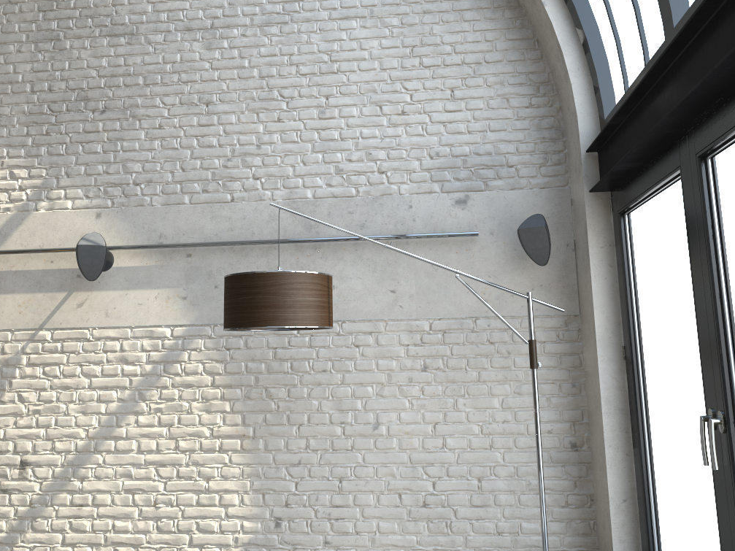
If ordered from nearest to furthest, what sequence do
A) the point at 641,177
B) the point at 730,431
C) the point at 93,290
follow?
the point at 730,431
the point at 641,177
the point at 93,290

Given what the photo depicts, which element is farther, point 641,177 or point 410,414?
point 410,414

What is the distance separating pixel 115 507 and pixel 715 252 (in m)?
3.62

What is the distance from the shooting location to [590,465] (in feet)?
12.5

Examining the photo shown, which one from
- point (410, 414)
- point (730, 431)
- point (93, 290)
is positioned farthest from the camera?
point (93, 290)

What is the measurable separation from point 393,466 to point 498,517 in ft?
2.18

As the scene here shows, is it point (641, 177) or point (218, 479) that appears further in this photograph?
point (218, 479)

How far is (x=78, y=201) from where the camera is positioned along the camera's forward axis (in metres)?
4.30

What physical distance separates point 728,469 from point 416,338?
76.7 inches

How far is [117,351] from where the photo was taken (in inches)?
164

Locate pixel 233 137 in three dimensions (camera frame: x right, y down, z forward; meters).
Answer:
(-0.89, -0.91, 4.23)

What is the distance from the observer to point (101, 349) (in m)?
4.17

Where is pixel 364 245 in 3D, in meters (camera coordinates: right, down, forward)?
(-0.02, -0.19, 4.07)

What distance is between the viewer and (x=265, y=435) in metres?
4.01

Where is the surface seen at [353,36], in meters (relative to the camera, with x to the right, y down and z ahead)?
(-0.09, -1.59, 4.22)

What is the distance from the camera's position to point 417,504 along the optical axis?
388 centimetres

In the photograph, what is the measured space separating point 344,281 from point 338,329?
30 centimetres

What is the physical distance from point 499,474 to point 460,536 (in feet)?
1.37

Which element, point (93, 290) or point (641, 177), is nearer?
point (641, 177)

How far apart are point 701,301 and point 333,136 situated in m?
2.48

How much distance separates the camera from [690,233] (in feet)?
8.21

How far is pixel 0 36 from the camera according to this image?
4494mm

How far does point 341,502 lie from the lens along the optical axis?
12.9ft
